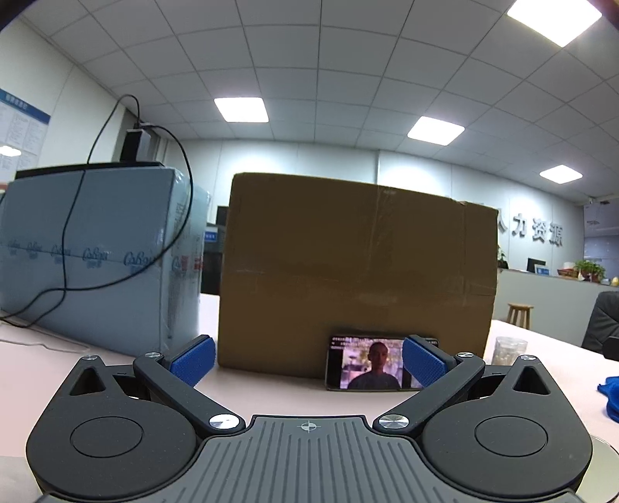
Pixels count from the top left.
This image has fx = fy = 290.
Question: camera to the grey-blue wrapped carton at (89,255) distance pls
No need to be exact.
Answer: Approximately 350 mm.

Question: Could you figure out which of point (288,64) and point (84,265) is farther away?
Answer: Point (288,64).

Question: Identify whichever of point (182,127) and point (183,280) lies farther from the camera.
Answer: Point (182,127).

